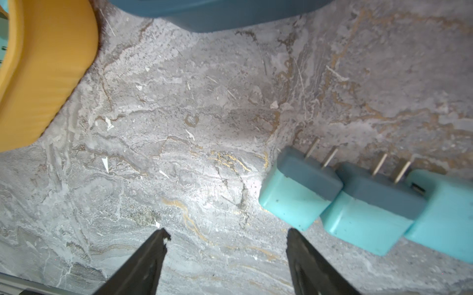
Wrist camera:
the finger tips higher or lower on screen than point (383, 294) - higher
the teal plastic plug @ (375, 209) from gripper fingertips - 94mm
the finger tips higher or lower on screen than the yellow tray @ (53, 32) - lower
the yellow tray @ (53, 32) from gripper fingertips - 195mm
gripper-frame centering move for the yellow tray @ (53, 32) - left 139mm; up 105mm
